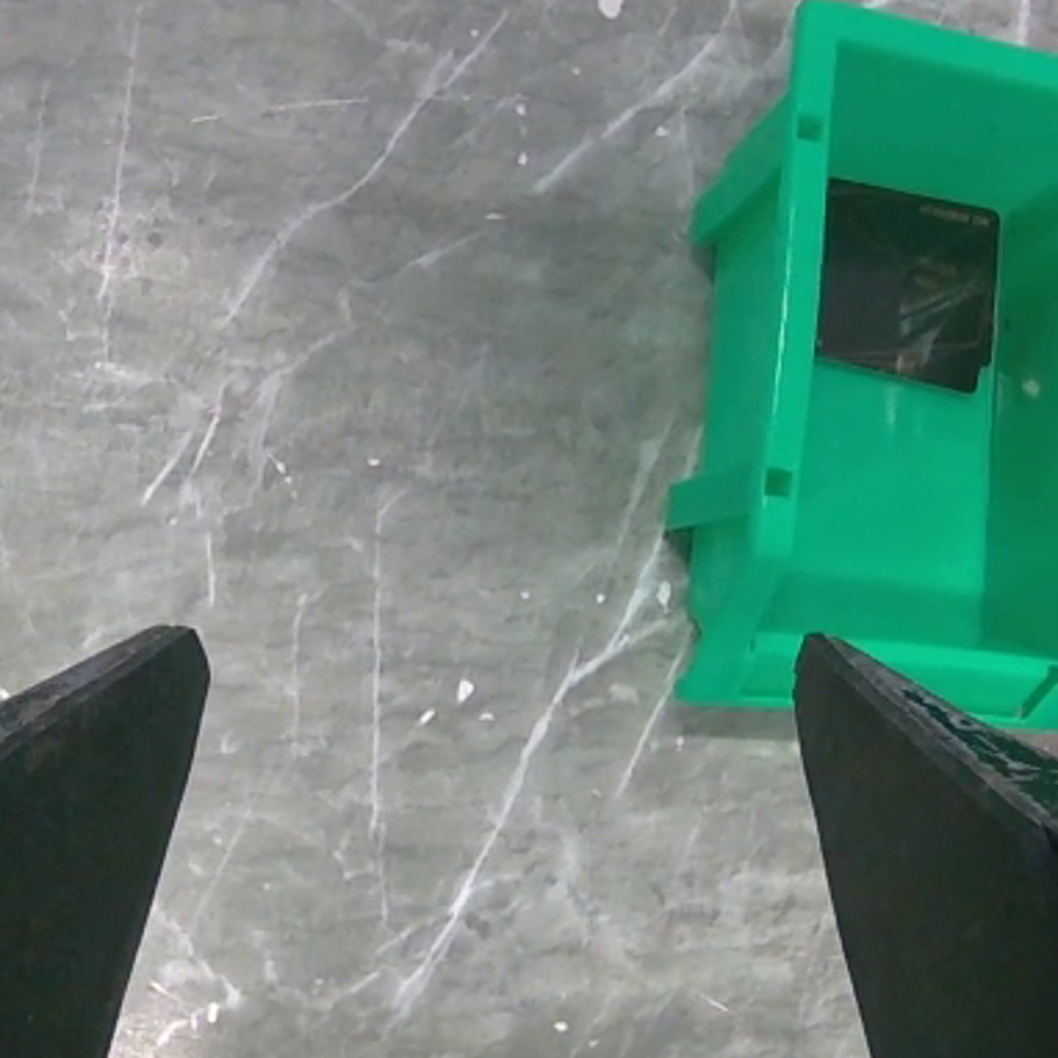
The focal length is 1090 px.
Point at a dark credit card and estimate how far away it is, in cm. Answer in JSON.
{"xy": [909, 283], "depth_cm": 34.7}
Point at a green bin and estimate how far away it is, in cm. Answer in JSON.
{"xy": [848, 602], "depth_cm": 34.2}
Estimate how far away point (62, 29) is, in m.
0.31
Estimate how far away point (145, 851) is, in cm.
12.7
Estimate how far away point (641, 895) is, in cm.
32.3
